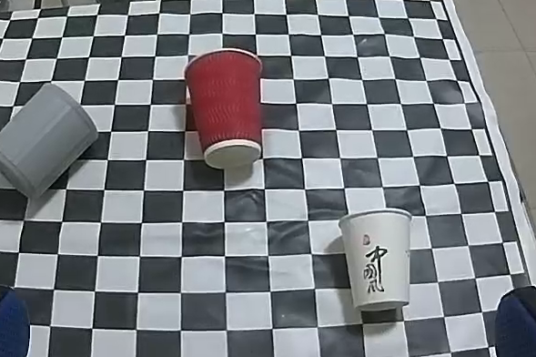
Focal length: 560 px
Question: If you traced a finger across the picture starting from its right side, would it hit the grey cup located at (40, 139) after the red cup located at (227, 107)?
a: no b: yes
Answer: b: yes

Question: Compared with the spot now at the image centre, does the grey cup located at (40, 139) slip out of the picture later or earlier when the camera turns left?
a: earlier b: later
Answer: b: later

